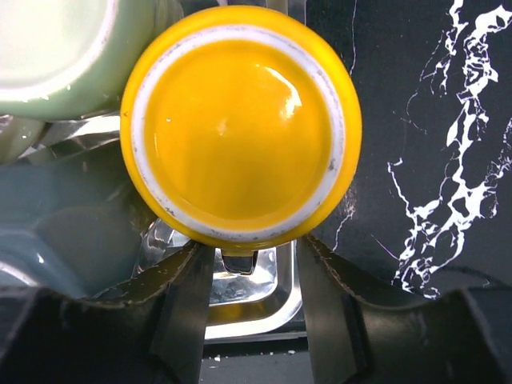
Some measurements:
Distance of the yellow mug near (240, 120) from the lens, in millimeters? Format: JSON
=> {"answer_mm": 100}
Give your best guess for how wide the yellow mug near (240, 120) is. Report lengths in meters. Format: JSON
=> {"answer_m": 0.078}
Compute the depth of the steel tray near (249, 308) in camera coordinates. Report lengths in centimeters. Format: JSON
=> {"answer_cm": 22.2}
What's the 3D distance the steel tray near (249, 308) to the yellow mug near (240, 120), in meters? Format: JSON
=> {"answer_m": 0.160}
